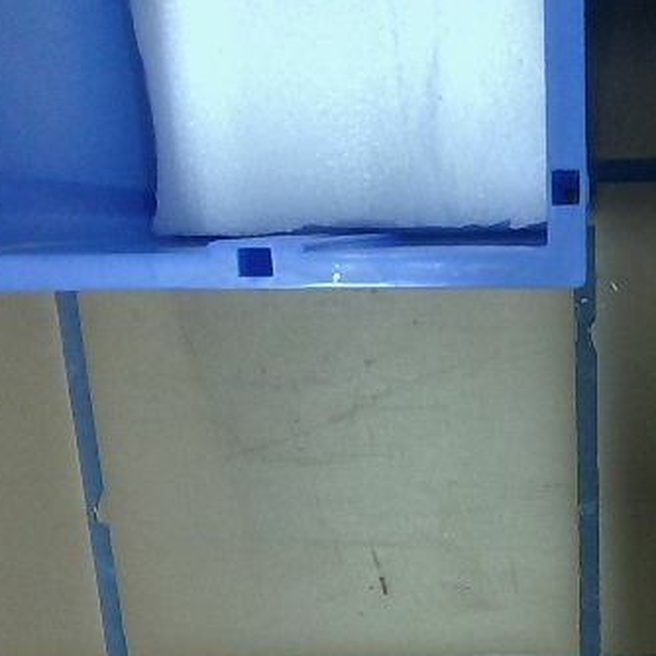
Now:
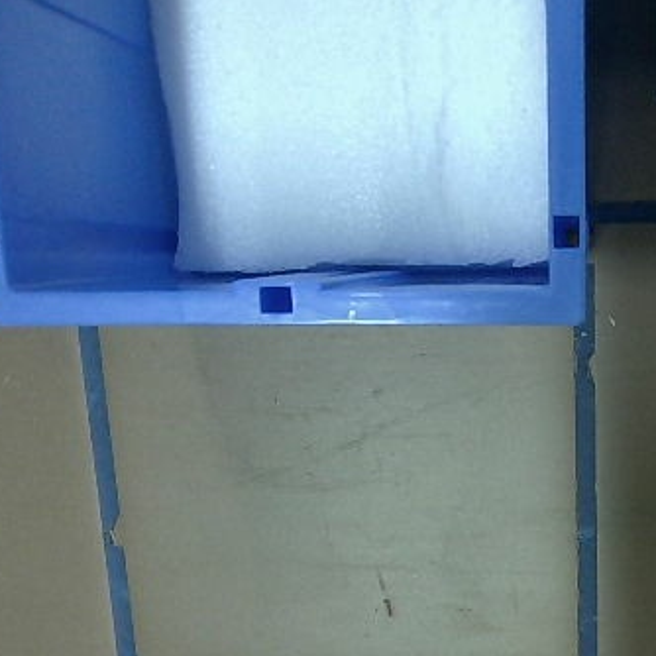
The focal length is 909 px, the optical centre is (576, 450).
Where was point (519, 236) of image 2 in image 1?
[516, 196]
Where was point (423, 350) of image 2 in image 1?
[416, 318]
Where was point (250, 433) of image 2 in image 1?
[237, 405]
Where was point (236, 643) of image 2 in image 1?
[227, 622]
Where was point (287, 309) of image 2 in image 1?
[267, 272]
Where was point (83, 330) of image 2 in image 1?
[60, 298]
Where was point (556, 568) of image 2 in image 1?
[557, 544]
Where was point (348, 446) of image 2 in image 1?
[340, 419]
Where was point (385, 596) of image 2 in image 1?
[380, 573]
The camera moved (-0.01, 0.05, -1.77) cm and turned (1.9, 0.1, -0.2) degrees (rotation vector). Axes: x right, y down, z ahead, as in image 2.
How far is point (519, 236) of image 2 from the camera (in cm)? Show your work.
In image 1: (516, 196)
Lens distortion: small
With the camera's turn undone = (516, 196) rotated by (-1.9, -0.1, 0.2) degrees = (516, 228)
Shift in y = 228 − 236 = -8 px, too small to triangulate
Depth ≈ 39.6 cm
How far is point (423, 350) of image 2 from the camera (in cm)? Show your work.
In image 1: (416, 318)
Lens distortion: small
With the camera's turn undone = (416, 318) rotated by (-1.9, -0.1, 0.2) degrees = (415, 348)
Shift in x = 415 − 423 = -8 px, too small to triangulate
Depth ≈ 43.3 cm
